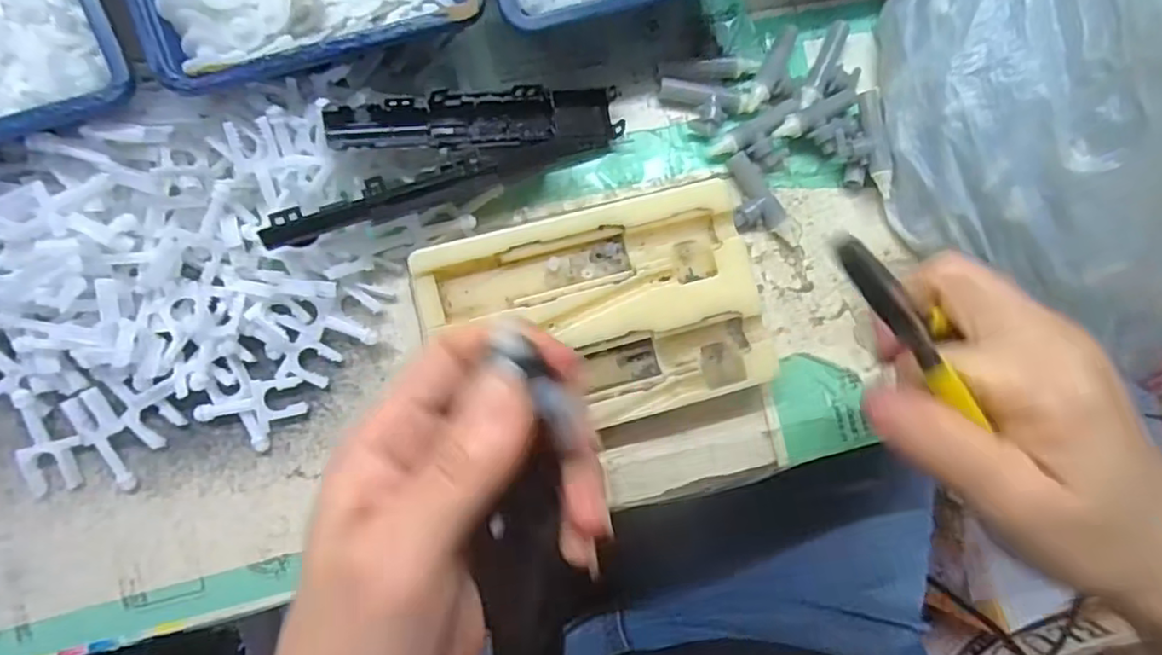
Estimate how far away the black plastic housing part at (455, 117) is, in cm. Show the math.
Endpoints: (324, 129), (608, 109)
True size ≈ 11.8 cm
Apparent size = sqrt((608 - 324)^2 + (129 - 109)^2) = 285 px
Focal length ≈ 640 px
Depth = focal length * true size / apparent size = 640 * 11.8 / 285 = 26.5 cm
